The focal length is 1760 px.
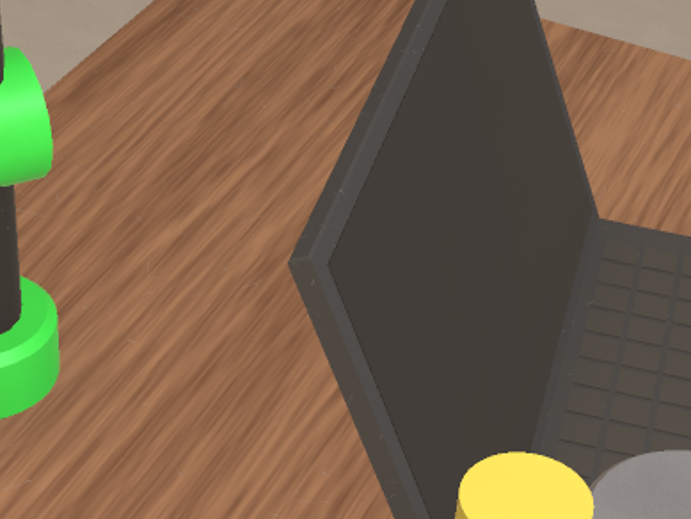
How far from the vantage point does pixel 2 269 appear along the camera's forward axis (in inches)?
27.80

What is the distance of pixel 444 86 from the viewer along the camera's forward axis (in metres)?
0.669

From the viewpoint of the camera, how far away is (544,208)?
2.533 feet

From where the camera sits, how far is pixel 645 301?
806mm

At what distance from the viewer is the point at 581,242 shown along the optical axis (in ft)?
2.698

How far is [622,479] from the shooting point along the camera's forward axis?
51.4 cm

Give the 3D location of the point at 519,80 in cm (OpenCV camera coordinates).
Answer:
(7.5, -7.7, 76.2)

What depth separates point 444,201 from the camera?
0.652m

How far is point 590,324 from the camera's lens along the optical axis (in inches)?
31.08

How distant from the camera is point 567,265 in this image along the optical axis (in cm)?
79.5
